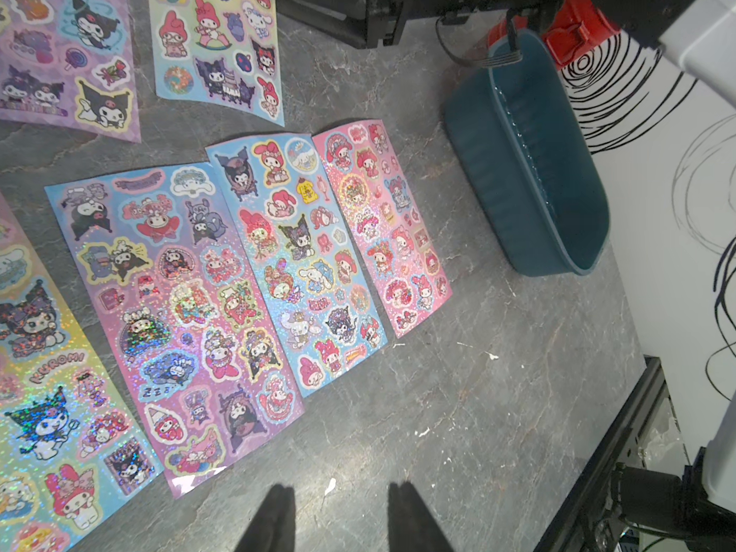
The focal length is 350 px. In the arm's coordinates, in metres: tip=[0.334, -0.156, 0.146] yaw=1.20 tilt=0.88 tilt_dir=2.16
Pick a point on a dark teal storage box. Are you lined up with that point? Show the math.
Dark teal storage box: pixel (503, 145)
Spot straight below the gripper: (207, 435)
Offset right in the image ~ 0.242 m
Offset up in the image ~ 0.233 m
Image right, in the arm's axes = (cos(yaw), sin(yaw)) = (cos(1.20), sin(1.20)) = (0.362, 0.932)
Image up, in the arm's axes = (-sin(yaw), cos(yaw)) = (-0.932, 0.362)
Move = offset right * image right + offset up * image up = 0.242 * (0.362, 0.932) + 0.233 * (-0.932, 0.362) = (-0.130, 0.310) m
New position = tip + move = (0.334, -0.156) + (-0.130, 0.310) = (0.204, 0.154) m
Length of the move = sqrt((-0.130)**2 + 0.310**2) = 0.336 m
Lined up (within 0.02 m)? 0.336 >= 0.02, so no
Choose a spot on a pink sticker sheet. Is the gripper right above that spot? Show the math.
Pink sticker sheet: pixel (355, 150)
Spot straight below the gripper: (207, 435)
Offset right in the image ~ 0.102 m
Offset up in the image ~ 0.205 m
Image right, in the arm's axes = (cos(yaw), sin(yaw)) = (cos(1.20), sin(1.20)) = (0.362, 0.932)
Image up, in the arm's axes = (-sin(yaw), cos(yaw)) = (-0.932, 0.362)
Move = offset right * image right + offset up * image up = 0.102 * (0.362, 0.932) + 0.205 * (-0.932, 0.362) = (-0.154, 0.169) m
New position = tip + move = (0.334, -0.156) + (-0.154, 0.169) = (0.180, 0.013) m
Length of the move = sqrt((-0.154)**2 + 0.169**2) = 0.229 m
Lined up (within 0.02 m)? 0.229 >= 0.02, so no
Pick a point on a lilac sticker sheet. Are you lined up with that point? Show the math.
Lilac sticker sheet: pixel (22, 45)
Spot straight below the gripper: (207, 435)
Offset right in the image ~ -0.108 m
Offset up in the image ~ 0.189 m
Image right, in the arm's axes = (cos(yaw), sin(yaw)) = (cos(1.20), sin(1.20)) = (0.362, 0.932)
Image up, in the arm's axes = (-sin(yaw), cos(yaw)) = (-0.932, 0.362)
Move = offset right * image right + offset up * image up = -0.108 * (0.362, 0.932) + 0.189 * (-0.932, 0.362) = (-0.215, -0.032) m
New position = tip + move = (0.334, -0.156) + (-0.215, -0.032) = (0.119, -0.188) m
Length of the move = sqrt((-0.215)**2 + (-0.032)**2) = 0.217 m
Lined up (within 0.02 m)? 0.217 >= 0.02, so no
